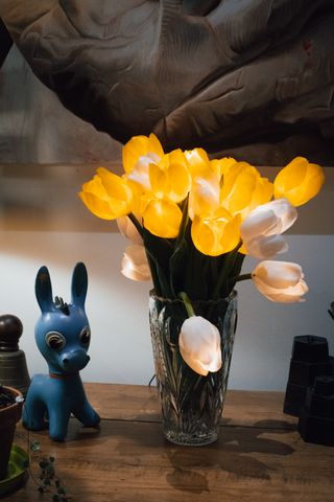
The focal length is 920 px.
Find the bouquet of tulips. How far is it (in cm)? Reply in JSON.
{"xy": [203, 224], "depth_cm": 113.8}
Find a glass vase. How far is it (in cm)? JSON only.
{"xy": [181, 380], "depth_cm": 125.3}
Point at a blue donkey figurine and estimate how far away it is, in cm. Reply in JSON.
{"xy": [61, 359], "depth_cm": 126.0}
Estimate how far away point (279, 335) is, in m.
1.591
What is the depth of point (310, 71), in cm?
146.0
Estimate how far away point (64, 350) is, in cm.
126.3
